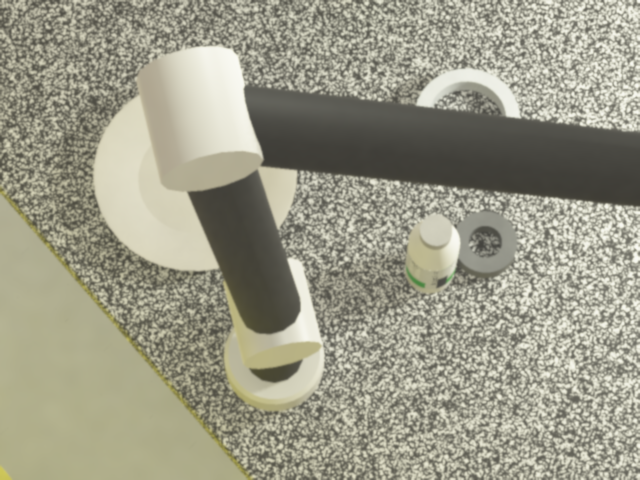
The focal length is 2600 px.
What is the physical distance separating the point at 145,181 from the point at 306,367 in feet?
0.82

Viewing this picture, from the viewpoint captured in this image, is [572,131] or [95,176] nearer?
[572,131]

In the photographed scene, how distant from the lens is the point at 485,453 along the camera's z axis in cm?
243.9

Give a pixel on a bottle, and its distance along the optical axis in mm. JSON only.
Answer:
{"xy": [432, 254], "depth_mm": 2388}

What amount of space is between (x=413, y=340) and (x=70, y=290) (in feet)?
2.74

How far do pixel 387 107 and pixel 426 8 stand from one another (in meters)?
0.77

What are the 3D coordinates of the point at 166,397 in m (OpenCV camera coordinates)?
(-0.187, 0.192, 3.167)

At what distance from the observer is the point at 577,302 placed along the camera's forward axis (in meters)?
2.48

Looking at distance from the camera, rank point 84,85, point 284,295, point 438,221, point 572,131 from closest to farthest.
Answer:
point 572,131 → point 284,295 → point 438,221 → point 84,85

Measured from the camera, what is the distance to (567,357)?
2468 millimetres

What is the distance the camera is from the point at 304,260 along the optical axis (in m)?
2.49

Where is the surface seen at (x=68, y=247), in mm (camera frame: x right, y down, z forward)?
(-242, 7, 2496)

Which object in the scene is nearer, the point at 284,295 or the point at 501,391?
the point at 284,295

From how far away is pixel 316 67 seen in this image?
2553 mm

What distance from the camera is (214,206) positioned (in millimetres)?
1886

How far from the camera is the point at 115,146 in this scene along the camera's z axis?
2.51 meters

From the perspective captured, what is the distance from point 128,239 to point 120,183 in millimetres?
60

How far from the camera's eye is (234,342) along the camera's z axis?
2.43 m
